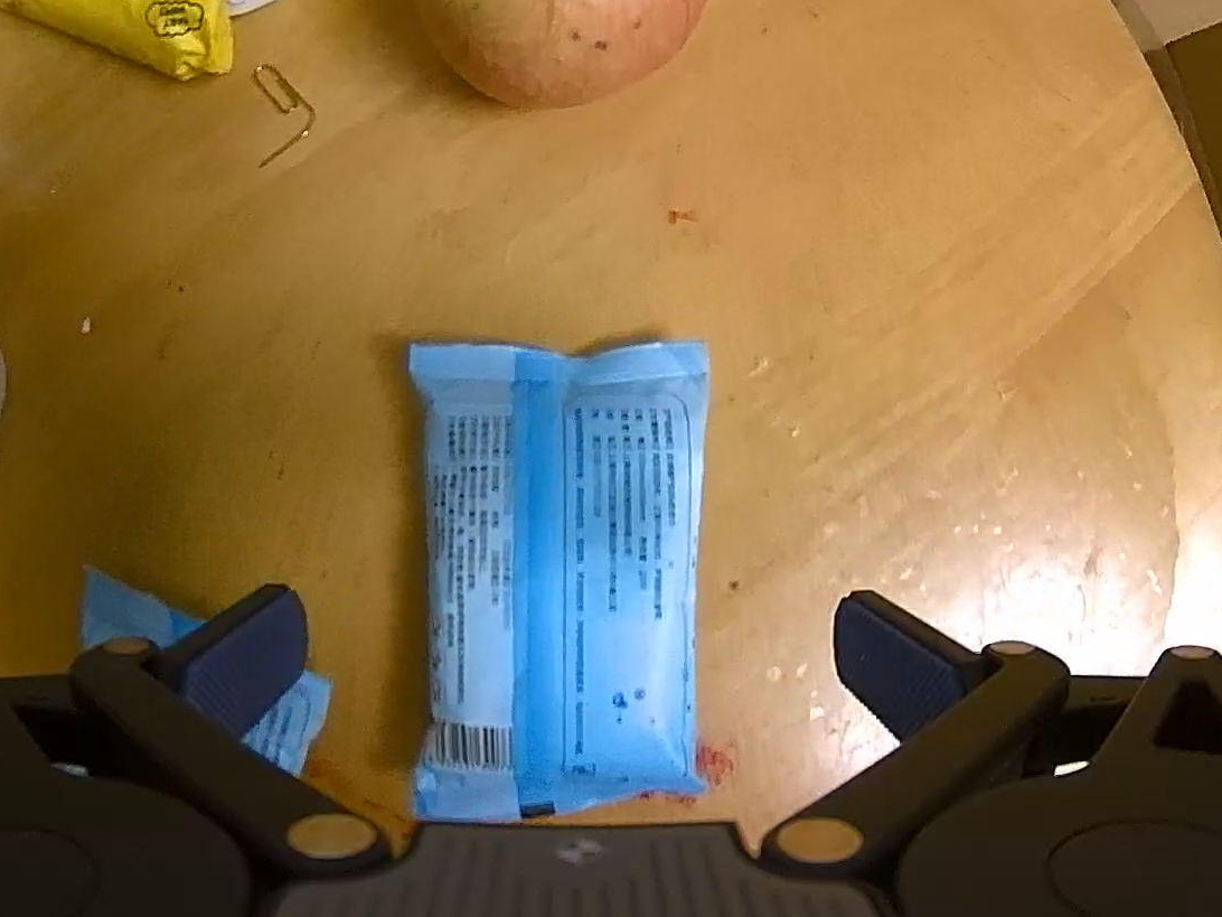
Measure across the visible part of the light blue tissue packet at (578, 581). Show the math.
True size ≈ 6.3 cm
Edge pixels: (430, 582), (695, 581)
Size in pixels = √((695 - 430)² + (582 - 581)²) = 265 px
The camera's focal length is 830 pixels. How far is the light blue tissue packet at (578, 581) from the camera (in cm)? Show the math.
Depth = focal length · true size / size in pixels = 830 · 6.3 / 265 = 19.7 cm
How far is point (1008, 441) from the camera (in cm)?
21.6
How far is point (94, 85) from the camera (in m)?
0.223
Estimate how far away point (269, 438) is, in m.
0.213
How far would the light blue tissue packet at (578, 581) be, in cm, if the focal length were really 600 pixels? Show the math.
Depth = focal length · true size / size in pixels = 600 · 6.3 / 265 = 14.3 cm
